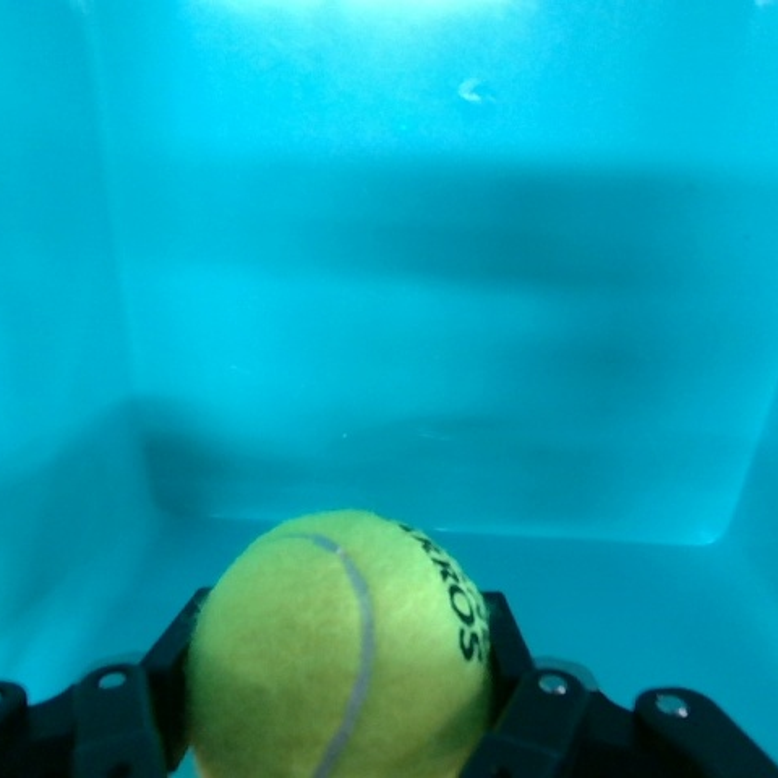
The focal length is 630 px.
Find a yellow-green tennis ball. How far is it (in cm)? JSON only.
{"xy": [339, 657], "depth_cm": 11.4}
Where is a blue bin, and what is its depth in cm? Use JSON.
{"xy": [530, 279], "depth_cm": 20.0}
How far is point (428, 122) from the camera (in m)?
0.18
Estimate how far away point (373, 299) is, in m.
0.20
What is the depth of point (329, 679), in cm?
11.4
